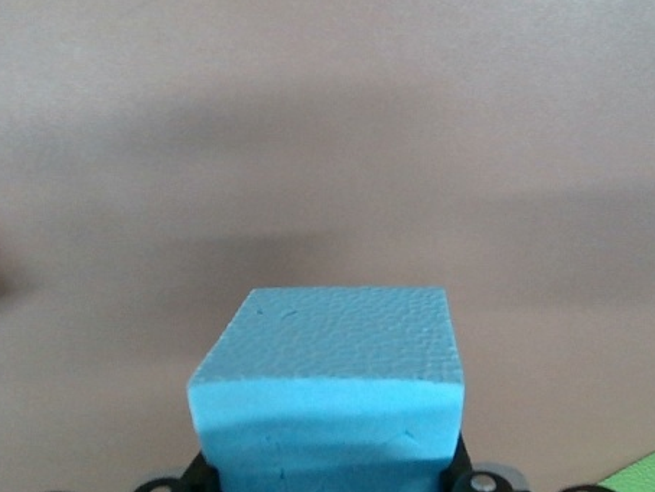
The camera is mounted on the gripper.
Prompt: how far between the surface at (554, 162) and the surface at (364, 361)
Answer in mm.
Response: approx 201 mm

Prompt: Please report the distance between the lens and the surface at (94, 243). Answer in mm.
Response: That's 324 mm.

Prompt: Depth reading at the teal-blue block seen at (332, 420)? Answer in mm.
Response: That's 117 mm.

